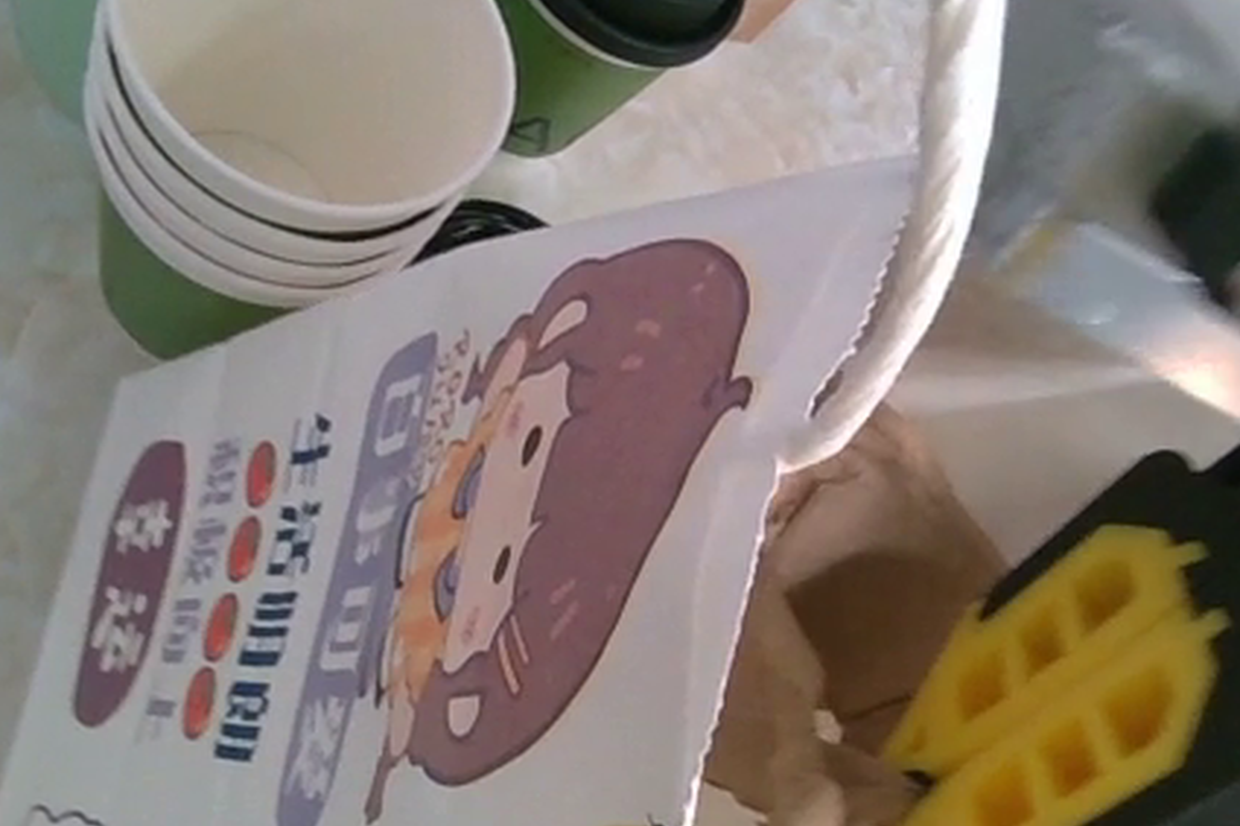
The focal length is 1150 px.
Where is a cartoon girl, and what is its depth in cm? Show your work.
Position in the image: (599, 404)
Edge pixels: (365, 809), (693, 243)
Span in the image = √((693 - 365)² + (809 - 243)²) = 654 px
Actual span ≈ 8.8 cm
Distance = focal length · actual span / span in the image = 1150 · 8.8 / 654 = 15.5 cm
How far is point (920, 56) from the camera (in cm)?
60.0
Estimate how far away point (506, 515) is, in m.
0.153
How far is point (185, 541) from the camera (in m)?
0.248
